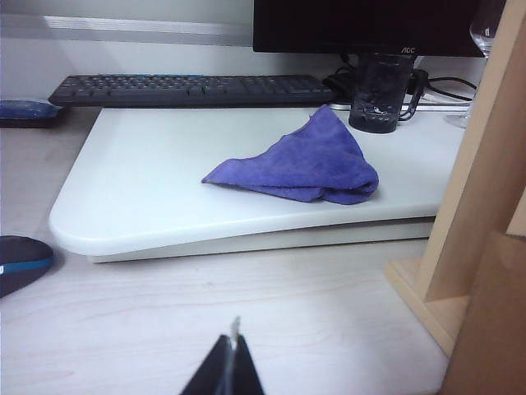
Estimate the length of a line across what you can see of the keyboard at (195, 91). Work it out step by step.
Real size: about 43.1 cm
Opposite edges: (54, 91), (331, 91)
Size in the image = 331 - 54 = 277 px
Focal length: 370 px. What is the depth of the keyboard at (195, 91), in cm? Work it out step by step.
Depth = focal length * real size / size in the image = 370 * 43.1 / 277 = 57.6 cm
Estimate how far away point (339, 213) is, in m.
0.351
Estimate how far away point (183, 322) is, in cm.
29.3
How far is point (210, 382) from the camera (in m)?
0.080
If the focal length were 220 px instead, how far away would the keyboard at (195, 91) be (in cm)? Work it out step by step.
Depth = focal length * real size / size in the image = 220 * 43.1 / 277 = 34.2 cm
